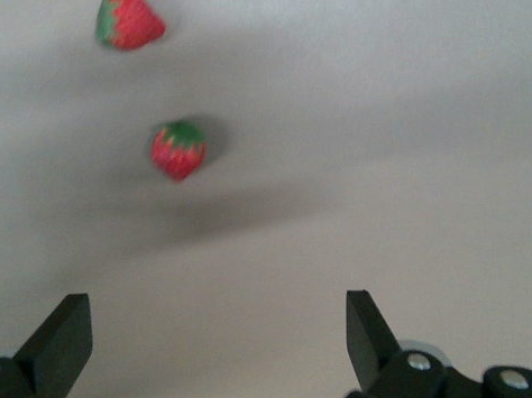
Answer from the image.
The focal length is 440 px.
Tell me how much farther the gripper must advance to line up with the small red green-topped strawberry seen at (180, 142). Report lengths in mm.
101 mm

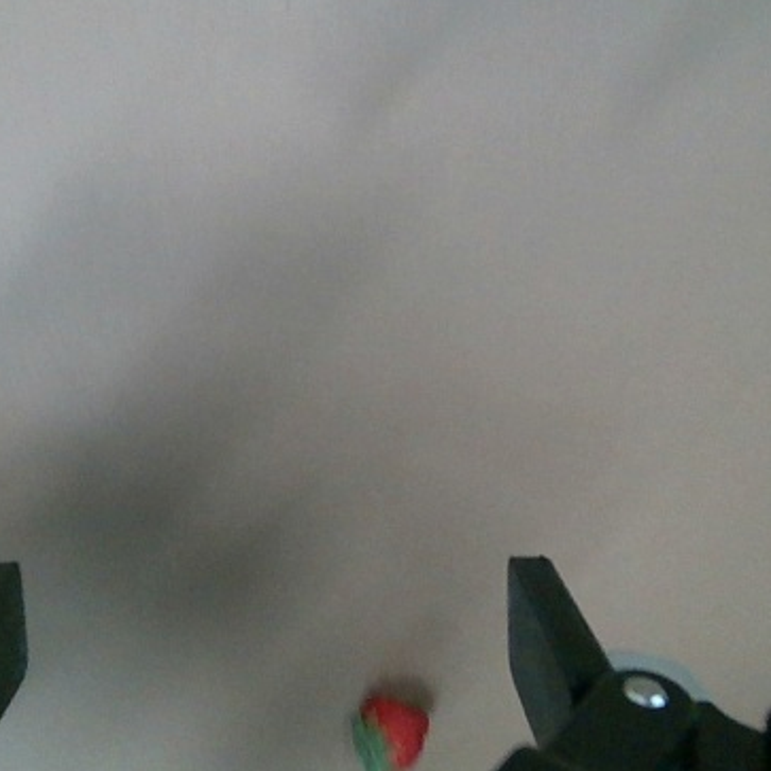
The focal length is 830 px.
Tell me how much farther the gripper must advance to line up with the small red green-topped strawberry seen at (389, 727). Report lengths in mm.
183 mm

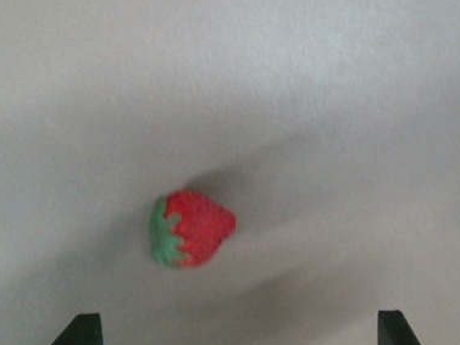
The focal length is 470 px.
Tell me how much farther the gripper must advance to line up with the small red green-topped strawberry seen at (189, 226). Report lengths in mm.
28 mm

